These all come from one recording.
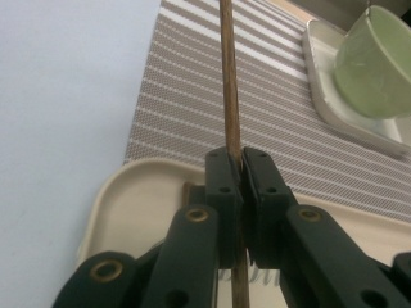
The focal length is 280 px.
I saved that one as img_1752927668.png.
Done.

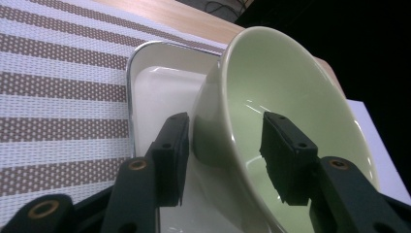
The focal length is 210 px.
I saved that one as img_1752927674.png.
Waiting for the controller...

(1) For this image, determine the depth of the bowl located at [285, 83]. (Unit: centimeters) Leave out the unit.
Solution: 15.0
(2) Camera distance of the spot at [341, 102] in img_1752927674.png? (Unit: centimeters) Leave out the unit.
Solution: 14.7
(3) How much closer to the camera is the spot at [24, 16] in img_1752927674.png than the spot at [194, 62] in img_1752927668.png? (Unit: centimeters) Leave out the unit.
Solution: 10.8
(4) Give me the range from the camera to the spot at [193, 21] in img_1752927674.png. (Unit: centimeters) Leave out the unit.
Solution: 23.1
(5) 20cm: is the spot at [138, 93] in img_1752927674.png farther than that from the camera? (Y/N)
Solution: N.
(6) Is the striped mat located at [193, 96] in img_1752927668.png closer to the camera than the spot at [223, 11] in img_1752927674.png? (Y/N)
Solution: Y.
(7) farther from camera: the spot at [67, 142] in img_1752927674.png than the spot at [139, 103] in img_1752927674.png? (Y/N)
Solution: N.
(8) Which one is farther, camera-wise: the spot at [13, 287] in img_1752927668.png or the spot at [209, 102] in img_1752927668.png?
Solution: spot at [209, 102] in img_1752927668.png
